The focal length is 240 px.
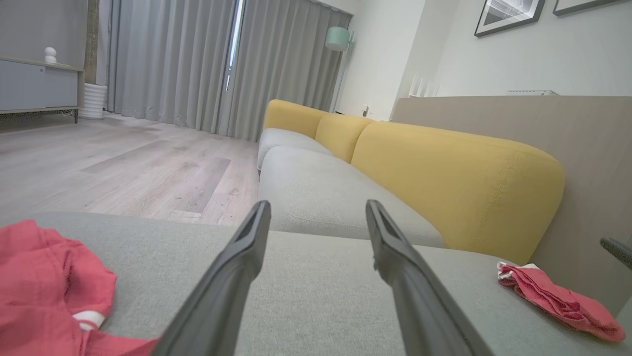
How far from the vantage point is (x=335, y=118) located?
7.449ft

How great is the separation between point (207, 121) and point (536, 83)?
11.150 feet

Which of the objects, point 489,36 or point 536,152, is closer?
point 536,152

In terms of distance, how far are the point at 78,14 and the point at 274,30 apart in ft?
6.759

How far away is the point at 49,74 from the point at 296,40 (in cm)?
261.3

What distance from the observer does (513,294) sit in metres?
0.426

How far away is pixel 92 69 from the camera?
231.2 cm

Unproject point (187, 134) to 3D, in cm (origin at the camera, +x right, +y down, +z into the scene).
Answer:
(-153.2, -65.7, 284.8)

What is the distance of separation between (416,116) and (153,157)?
6.286ft

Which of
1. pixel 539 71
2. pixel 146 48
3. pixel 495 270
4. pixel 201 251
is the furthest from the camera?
pixel 146 48

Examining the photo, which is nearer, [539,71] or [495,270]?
[495,270]

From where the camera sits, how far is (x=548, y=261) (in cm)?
77.6

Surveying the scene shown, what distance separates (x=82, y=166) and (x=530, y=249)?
2.154 m

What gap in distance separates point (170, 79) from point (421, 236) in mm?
3557

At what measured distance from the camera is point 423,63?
184.5 cm

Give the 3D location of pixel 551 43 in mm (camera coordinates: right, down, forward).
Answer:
(1159, -725, 1118)

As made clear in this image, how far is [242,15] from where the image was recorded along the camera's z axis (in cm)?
301.2

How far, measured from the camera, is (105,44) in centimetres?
272.3

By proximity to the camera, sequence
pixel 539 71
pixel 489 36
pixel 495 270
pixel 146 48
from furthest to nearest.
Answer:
pixel 146 48 → pixel 489 36 → pixel 539 71 → pixel 495 270

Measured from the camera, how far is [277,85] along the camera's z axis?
336.4cm

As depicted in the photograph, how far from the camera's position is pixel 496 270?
51.6cm

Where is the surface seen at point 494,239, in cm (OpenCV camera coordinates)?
(55.5, 15.3, 73.9)

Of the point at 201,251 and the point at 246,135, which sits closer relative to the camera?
the point at 201,251
